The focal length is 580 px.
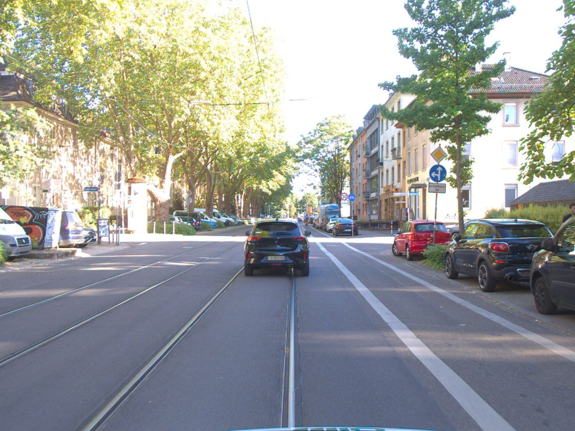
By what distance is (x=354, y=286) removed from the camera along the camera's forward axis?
1311cm

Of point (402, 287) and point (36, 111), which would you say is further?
point (36, 111)

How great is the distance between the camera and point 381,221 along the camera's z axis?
66197 millimetres

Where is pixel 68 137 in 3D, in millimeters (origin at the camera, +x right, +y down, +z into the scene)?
(-21869, -7451, 58856)

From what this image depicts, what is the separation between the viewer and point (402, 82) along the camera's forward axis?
19209 millimetres

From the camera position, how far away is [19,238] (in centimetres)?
2015

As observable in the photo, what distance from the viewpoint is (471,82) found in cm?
1802

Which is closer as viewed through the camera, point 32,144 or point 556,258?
point 556,258

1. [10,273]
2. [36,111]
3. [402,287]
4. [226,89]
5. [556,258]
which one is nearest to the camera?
[556,258]

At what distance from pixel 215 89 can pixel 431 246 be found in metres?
26.1

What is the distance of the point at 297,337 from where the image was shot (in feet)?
24.5

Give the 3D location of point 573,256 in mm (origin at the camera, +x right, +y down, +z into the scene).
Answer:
(4426, 600, 8838)

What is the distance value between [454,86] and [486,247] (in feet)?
24.4

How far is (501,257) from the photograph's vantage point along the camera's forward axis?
12307 mm

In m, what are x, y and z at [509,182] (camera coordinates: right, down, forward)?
(15.93, -2.23, 41.17)

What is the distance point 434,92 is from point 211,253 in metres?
11.9

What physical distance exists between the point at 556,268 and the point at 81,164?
59318mm

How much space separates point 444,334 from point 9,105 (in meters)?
48.0

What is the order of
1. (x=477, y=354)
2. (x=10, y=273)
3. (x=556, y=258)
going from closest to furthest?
(x=477, y=354) → (x=556, y=258) → (x=10, y=273)

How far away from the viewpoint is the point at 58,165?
184 feet

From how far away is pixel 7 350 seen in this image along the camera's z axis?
6.98m

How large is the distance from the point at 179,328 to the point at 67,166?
54621 millimetres

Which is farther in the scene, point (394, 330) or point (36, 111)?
point (36, 111)
